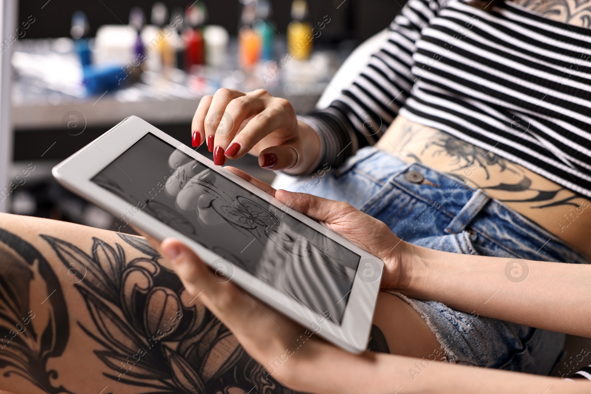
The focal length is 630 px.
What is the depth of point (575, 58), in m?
0.586
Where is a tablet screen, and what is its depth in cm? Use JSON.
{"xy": [233, 225], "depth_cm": 44.7}
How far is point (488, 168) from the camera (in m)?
0.589
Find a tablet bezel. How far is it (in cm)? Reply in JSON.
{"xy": [158, 230], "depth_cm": 40.5}
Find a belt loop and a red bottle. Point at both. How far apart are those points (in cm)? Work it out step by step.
Belt loop: at (467, 212), depth ~ 55.2 cm
Red bottle: at (192, 47), depth ~ 118.3 cm
Gap in the image plane ~ 45.3 cm
Depth gap = 118.3 - 55.2 = 63.1 cm
Straight-line distance = sqrt(gap in the image plane**2 + depth gap**2) = sqrt(45.3**2 + 63.1**2) = 77.7 cm
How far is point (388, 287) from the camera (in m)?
0.506
